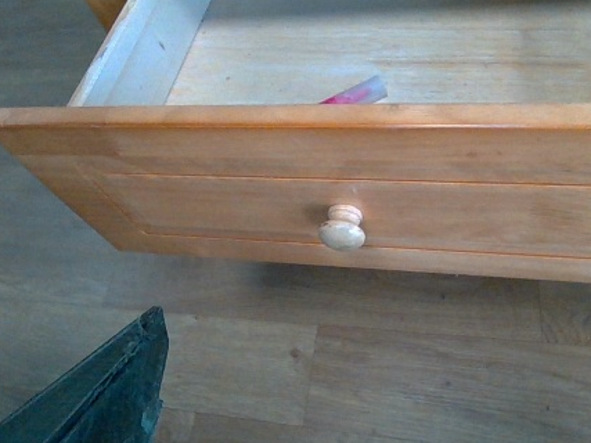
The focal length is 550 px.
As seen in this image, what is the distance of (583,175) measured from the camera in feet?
0.740

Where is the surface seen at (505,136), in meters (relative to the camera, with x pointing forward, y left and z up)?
(0.215, -0.085, 0.034)

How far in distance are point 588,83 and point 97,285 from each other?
63.5 centimetres

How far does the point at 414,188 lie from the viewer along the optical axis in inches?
10.28

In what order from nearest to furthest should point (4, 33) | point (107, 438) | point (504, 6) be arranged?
point (107, 438) < point (504, 6) < point (4, 33)

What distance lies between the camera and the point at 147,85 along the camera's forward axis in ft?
1.320

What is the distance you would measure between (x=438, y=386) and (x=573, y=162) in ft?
1.305

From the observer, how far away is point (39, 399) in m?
0.078

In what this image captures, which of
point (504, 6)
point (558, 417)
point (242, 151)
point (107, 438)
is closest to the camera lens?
point (107, 438)

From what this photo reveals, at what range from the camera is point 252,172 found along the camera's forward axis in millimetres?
279

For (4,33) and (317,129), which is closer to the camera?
(317,129)

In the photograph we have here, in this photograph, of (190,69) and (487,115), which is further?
(190,69)

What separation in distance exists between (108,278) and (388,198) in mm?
569

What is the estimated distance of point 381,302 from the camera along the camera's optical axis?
2.062 ft

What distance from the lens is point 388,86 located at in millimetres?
386

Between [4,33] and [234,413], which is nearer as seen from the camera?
[234,413]

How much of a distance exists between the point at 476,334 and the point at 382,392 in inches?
4.63

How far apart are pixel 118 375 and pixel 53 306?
2.427 feet

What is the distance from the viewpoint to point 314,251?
13.56 inches

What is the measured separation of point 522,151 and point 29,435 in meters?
0.204

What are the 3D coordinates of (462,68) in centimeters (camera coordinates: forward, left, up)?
(37.8, -11.9, 10.8)

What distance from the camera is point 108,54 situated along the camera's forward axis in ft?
1.175

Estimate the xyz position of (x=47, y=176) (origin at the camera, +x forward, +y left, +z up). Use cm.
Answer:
(33.0, 14.4, 2.6)
